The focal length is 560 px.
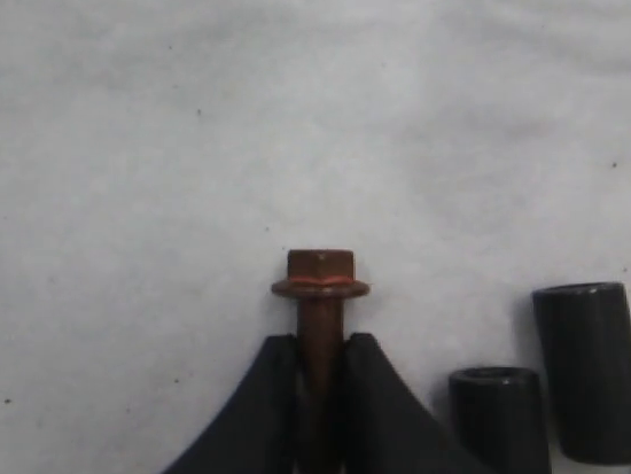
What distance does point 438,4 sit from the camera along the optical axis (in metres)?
0.126

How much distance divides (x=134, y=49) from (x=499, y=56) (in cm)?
8.2

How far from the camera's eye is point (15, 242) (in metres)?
0.123

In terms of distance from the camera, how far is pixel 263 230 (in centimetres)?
12.4

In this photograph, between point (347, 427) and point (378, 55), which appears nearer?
point (347, 427)

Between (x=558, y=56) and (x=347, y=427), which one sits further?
(x=558, y=56)

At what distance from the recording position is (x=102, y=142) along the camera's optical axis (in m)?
0.124

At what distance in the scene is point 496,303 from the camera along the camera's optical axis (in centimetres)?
12.3

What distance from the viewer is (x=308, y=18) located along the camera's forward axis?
0.126 meters

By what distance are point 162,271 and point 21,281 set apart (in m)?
0.030

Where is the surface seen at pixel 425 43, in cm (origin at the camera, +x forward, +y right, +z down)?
(12.6, 2.5, -4.4)

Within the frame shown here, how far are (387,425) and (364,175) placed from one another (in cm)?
5.8

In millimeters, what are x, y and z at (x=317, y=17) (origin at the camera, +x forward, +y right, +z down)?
(126, 0, -50)

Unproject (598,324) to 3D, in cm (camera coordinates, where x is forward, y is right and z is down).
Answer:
(10.7, 5.3, 1.6)

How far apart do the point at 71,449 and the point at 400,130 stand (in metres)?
0.097

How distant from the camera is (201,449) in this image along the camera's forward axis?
0.253 feet

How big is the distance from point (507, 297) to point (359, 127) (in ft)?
0.162

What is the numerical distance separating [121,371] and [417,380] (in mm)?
63

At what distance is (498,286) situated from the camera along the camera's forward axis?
12.3 cm

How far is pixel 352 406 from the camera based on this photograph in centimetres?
9.4
